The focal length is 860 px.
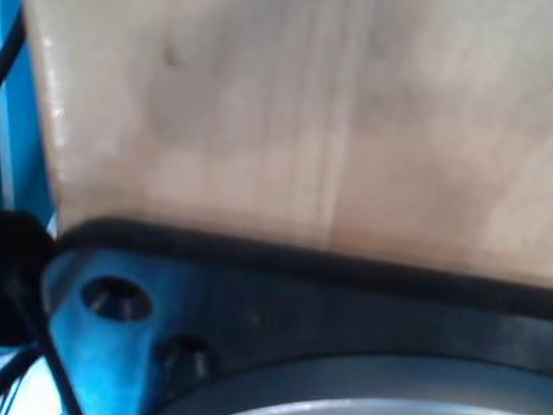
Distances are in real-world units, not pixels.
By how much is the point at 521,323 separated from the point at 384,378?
2.2 cm

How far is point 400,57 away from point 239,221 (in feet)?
0.125

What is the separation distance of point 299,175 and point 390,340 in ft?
0.104

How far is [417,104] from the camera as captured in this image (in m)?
0.114

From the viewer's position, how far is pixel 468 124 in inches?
4.52

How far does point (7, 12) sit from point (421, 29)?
0.966 m

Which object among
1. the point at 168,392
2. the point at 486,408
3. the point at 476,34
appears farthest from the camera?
the point at 168,392

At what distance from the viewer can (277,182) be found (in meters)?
0.126

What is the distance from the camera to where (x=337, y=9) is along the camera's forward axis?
0.105 metres

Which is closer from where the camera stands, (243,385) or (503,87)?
(503,87)

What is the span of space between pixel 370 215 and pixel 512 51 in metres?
0.033

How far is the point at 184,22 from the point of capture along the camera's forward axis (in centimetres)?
10.9

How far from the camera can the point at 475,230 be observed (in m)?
0.128

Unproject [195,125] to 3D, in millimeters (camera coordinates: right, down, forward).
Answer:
(-11, -11, 121)

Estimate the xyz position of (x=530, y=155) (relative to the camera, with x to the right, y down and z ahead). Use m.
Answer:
(0.034, -0.007, 0.117)

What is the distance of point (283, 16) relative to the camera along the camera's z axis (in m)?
0.107

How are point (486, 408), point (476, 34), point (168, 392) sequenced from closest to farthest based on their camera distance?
1. point (476, 34)
2. point (486, 408)
3. point (168, 392)

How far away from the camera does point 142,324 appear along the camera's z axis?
0.146m

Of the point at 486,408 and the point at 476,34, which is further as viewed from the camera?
the point at 486,408

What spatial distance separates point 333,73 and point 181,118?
0.023 m

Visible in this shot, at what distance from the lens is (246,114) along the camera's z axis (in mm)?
118

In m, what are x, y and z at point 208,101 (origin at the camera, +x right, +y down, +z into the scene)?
(-0.009, -0.014, 0.117)

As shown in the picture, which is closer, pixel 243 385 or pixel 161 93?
pixel 161 93
